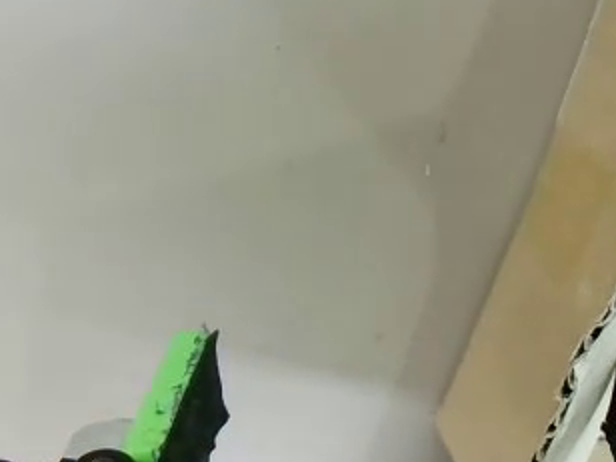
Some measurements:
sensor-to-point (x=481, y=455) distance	28.3 centimetres
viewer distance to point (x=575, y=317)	24.8 centimetres
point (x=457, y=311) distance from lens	30.8 centimetres
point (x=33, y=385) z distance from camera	28.8 centimetres
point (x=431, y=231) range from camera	29.3 centimetres
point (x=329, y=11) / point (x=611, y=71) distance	11.1 centimetres
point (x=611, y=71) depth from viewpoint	25.7 centimetres
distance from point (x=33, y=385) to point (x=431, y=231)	17.9 centimetres
